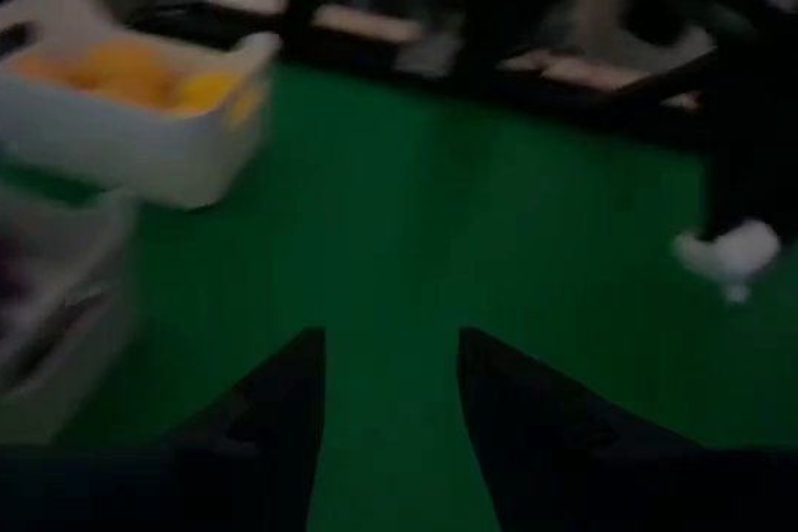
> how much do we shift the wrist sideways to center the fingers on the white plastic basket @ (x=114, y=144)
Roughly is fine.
Left by 17 centimetres
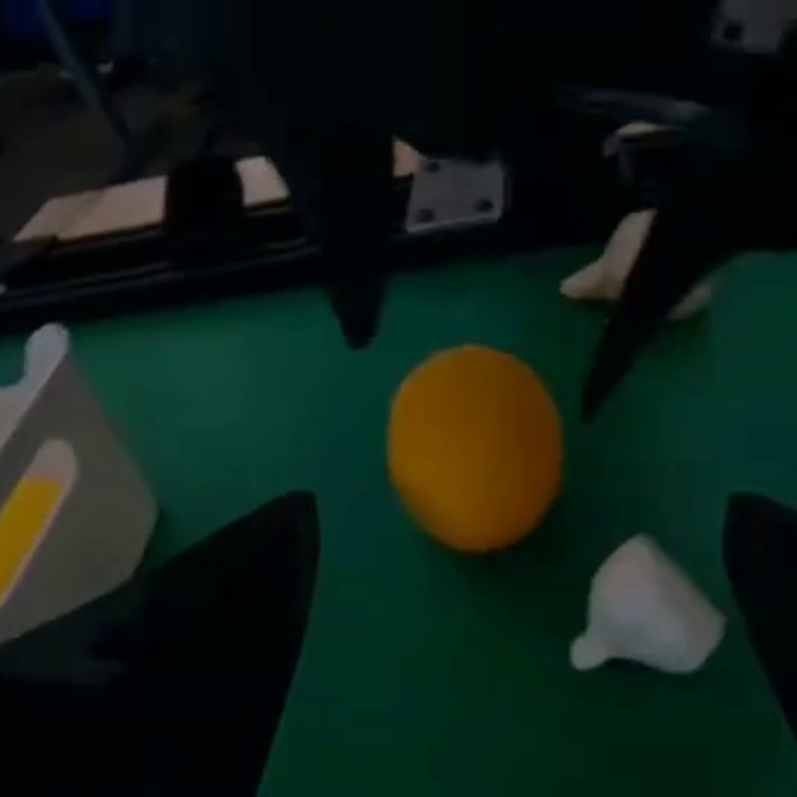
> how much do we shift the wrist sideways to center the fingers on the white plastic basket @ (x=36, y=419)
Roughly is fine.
Left by 14 centimetres
